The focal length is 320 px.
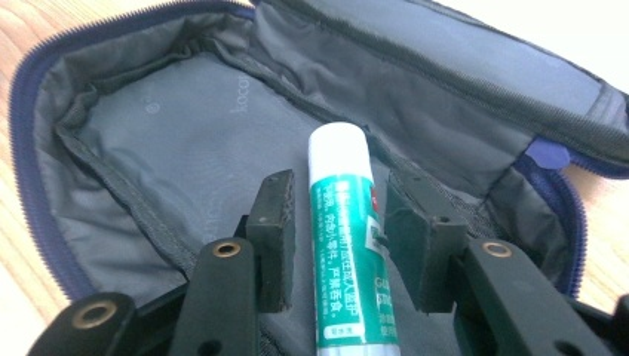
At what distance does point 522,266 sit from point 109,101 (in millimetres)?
183

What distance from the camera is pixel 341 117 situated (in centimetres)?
15.9

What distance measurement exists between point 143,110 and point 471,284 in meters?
0.162

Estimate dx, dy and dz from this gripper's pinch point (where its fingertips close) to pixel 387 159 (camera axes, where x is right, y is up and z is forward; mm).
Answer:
(26, 17, 37)

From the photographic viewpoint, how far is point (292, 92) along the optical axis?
16.8 centimetres

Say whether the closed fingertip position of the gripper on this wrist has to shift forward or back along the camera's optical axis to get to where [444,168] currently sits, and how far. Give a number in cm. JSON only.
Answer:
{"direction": "forward", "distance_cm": 3.1}

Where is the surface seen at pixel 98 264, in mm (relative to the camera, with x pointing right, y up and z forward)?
(-71, -28, 106)

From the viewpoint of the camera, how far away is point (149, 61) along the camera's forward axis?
169 millimetres

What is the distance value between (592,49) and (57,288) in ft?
1.053

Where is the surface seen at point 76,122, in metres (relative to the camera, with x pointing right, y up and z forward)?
(-0.110, 0.026, 0.148)

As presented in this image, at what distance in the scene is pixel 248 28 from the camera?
18.3 cm

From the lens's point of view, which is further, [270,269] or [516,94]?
[516,94]

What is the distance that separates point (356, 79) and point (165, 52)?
104mm

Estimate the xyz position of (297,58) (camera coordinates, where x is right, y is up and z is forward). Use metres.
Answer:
(-0.008, 0.065, 0.173)

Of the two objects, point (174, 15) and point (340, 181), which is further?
point (174, 15)

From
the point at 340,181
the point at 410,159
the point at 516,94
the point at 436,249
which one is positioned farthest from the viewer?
the point at 410,159

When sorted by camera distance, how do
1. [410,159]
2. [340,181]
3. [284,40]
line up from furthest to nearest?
[284,40] → [410,159] → [340,181]

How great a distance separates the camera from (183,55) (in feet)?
0.590

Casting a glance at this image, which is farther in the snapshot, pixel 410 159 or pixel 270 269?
pixel 410 159

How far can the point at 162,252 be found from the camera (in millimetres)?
122

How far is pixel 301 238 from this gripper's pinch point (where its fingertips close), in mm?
20

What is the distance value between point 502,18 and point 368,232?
21.7cm

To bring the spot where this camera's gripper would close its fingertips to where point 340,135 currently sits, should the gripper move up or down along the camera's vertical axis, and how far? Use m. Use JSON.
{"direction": "up", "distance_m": 0.023}

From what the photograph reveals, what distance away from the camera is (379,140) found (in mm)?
154

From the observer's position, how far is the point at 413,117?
0.147 m

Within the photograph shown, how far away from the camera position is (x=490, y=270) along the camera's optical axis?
0.203ft

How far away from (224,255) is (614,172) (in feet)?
0.447
